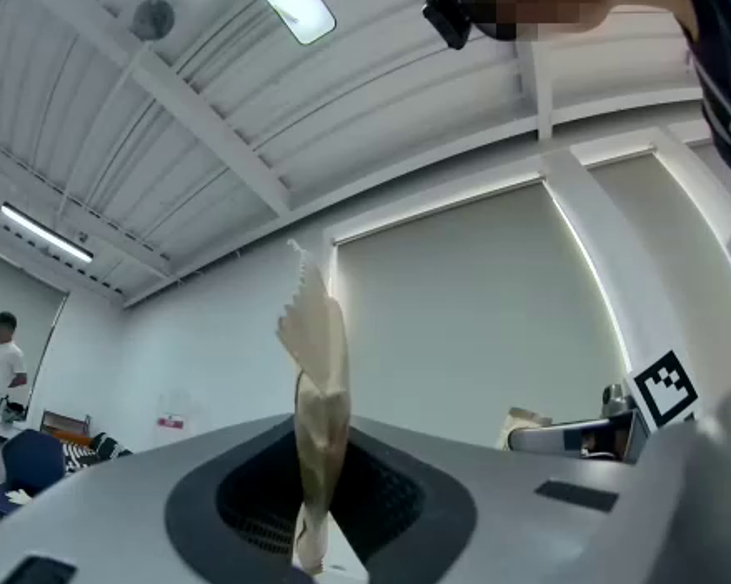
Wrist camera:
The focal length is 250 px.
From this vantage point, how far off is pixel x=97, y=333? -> about 2.73m
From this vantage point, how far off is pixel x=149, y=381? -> about 2.07m
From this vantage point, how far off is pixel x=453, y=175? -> about 1.66m
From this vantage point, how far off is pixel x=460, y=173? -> about 1.65m
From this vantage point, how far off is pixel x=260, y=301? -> about 1.86m
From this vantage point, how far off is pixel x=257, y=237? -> about 2.12m
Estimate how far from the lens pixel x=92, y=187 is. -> about 1.45m
